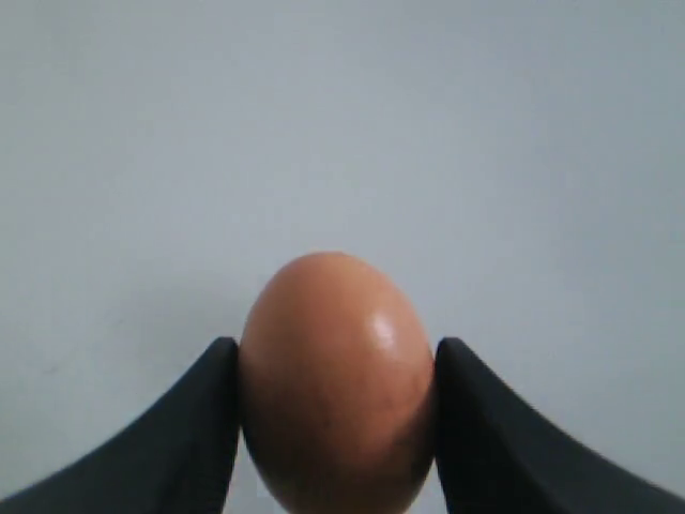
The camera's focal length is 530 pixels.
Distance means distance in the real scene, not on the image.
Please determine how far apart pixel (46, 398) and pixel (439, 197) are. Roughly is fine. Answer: approx. 35 cm
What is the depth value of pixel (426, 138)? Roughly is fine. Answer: approx. 41 cm
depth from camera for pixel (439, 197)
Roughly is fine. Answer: approx. 42 cm
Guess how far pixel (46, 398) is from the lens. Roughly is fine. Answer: approx. 43 cm
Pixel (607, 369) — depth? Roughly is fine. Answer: approx. 43 cm
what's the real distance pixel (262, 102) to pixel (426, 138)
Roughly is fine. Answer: approx. 13 cm
